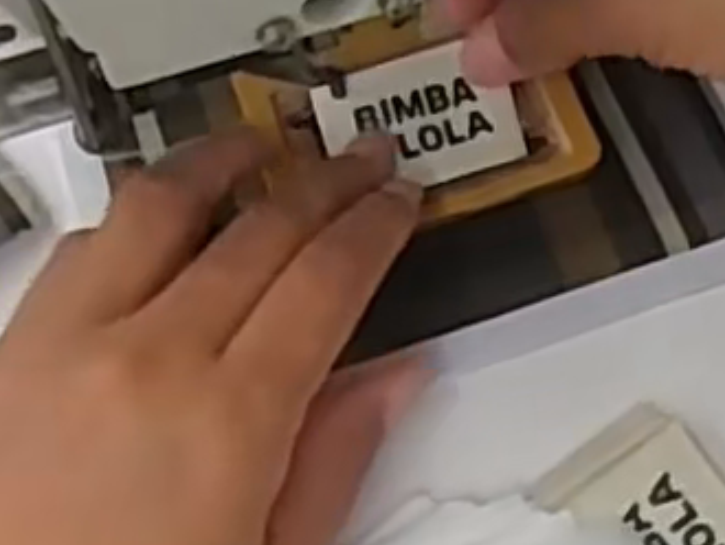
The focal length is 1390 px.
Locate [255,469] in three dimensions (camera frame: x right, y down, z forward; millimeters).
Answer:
(-20, 38, 270)

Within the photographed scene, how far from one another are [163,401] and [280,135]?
10.4cm

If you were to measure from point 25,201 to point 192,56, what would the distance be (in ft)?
0.32

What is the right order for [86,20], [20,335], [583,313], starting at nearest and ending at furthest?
[86,20], [20,335], [583,313]

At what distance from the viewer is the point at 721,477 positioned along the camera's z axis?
304mm

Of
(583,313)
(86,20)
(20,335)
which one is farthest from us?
(583,313)

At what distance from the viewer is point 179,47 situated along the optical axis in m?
0.26

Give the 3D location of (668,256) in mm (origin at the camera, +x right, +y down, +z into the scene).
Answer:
(74, -4, 331)

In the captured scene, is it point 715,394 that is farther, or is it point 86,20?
point 715,394

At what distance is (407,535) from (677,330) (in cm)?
7.9

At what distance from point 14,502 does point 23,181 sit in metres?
0.11

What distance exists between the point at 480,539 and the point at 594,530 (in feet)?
0.08

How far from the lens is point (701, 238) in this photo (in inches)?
13.07

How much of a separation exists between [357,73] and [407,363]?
7.9 cm

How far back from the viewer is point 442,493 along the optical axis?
31.0 centimetres

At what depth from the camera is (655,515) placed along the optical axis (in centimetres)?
30.0

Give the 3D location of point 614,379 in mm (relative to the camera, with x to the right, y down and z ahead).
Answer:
(58, 25, 319)

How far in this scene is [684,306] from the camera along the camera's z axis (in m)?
0.32

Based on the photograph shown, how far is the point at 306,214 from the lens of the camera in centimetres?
30.3

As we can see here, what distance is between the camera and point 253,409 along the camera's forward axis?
269 mm

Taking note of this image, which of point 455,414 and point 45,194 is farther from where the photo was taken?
point 45,194

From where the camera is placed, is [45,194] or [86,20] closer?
[86,20]

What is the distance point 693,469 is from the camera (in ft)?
1.00
